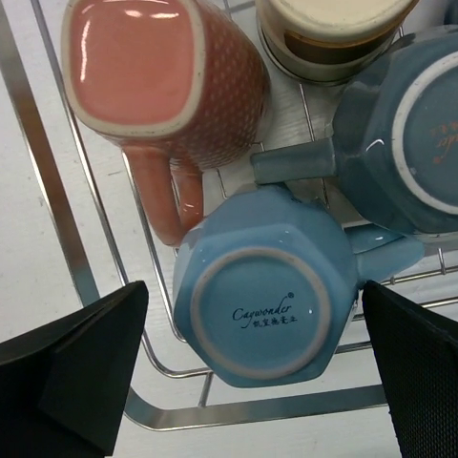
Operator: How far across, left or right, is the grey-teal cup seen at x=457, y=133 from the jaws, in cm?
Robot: 6.0 to the right
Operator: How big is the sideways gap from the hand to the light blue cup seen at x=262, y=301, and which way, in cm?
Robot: 0.4 to the right
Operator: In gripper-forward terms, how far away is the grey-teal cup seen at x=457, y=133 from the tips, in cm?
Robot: 1.0
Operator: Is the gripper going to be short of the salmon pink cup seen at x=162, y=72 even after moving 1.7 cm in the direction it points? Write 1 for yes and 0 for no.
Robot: 1
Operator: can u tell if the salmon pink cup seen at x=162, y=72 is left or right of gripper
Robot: left
